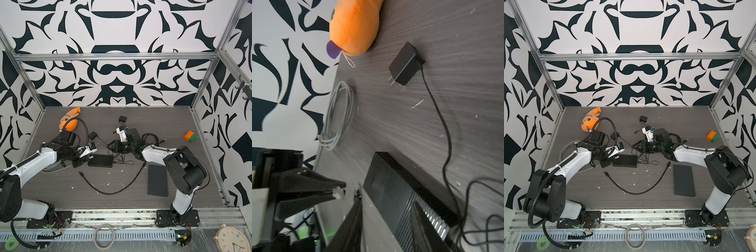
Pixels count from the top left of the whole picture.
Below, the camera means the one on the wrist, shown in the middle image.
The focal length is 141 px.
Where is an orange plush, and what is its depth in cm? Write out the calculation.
Pixel: (354, 26)
Edge pixels: (329, 25), (377, 32)
Span in pixels = √((377 − 329)² + (32 − 25)²) = 49 px
Actual span ≈ 10.2 cm
Depth = focal length × actual span ÷ span in pixels = 141 × 10.2 ÷ 49 = 29.4 cm
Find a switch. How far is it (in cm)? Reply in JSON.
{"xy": [390, 192], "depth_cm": 19.5}
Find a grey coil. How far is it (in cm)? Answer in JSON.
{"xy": [338, 113], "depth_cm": 45.7}
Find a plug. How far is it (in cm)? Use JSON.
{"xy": [338, 193], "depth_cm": 19.3}
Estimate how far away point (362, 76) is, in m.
0.37
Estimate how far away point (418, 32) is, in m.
0.24
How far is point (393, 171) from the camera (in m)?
0.20
